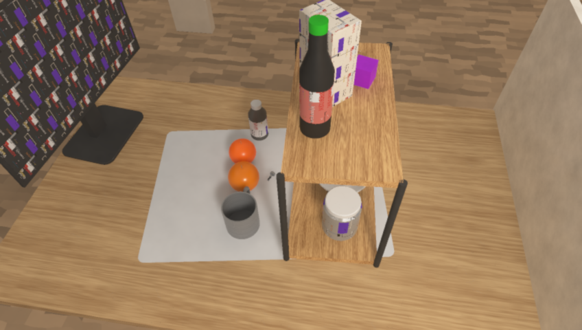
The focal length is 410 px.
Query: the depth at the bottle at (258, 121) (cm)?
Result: 115.2 cm from the camera.
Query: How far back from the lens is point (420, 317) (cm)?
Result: Close to 88.4 cm.
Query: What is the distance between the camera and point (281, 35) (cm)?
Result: 257.8 cm from the camera.
